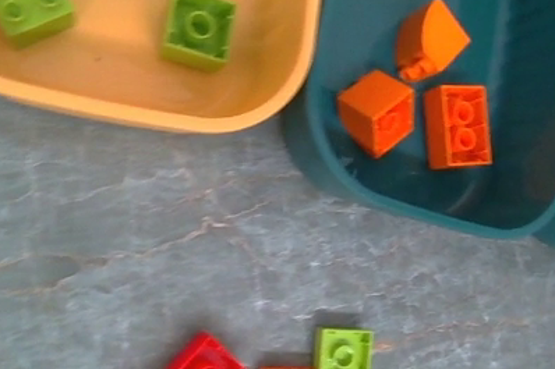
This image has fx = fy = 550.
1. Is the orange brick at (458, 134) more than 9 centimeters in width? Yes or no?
no
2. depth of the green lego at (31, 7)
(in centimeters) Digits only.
24.1
